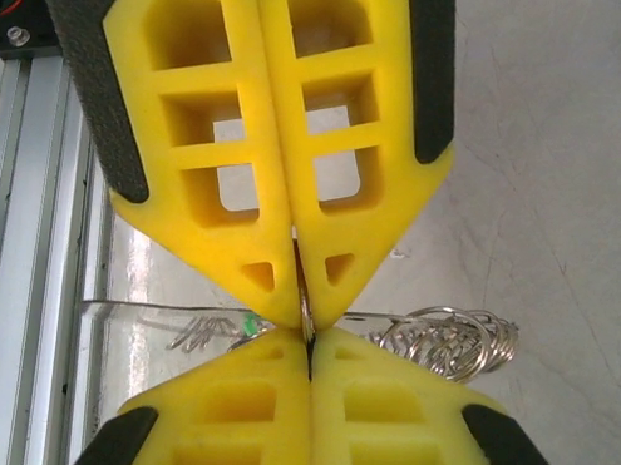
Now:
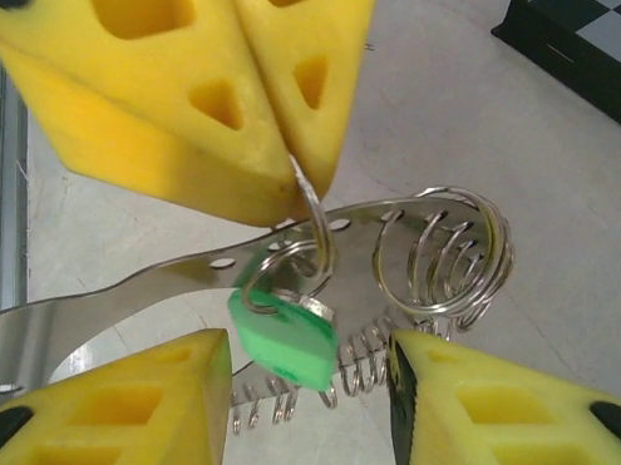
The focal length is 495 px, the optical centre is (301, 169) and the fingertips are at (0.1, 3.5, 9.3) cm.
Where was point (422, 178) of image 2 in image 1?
[513, 152]
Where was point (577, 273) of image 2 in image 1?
out of view
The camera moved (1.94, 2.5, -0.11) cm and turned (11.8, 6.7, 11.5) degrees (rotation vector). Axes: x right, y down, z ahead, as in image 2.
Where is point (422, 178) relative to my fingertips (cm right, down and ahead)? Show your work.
Same point in image 1: (513, 152)
Lens distortion: small
Corrected for the turn = (513, 152) rotated by (-11.8, -6.7, -11.5) degrees = (451, 218)
Parallax in y = 218 - 178 = 40 px
Pixels from centre = 218 - 169 = 49 px
Depth = (focal length * move down - pixels from centre * move ahead) / parallax = (495 * 2.5 - 49 * (-0.11)) / 40 = (1237.5 - (-5.39)) / 40 = 1242.89 / 40 = 31.1 cm
Right of the camera = (x - centre x) * depth / focal length = (422 - 301) * 31.1 / 495 = 7.6 cm
Down from the camera = (y - centre y) * depth / focal length = (178 - 169) * 31.1 / 495 = 0.6 cm
Offset = (right, down, depth) - fingertips = (7.6, 0.6, 31.1) - (0.1, 3.5, 9.3) = (7.5, -2.9, 21.8) cm
Between the fingers? no
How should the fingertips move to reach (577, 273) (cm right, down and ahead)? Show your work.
Same point in image 1: out of view, so can't triangulate
Estimated depth ~ 27.5 cm
Right of the camera ~ 15.5 cm
Down from the camera ~ 5.9 cm
Offset = (right, down, depth) - fingertips = (15.5, 5.9, 27.5) - (0.1, 3.5, 9.3) = (15.4, 2.4, 18.2) cm
Between the fingers? no
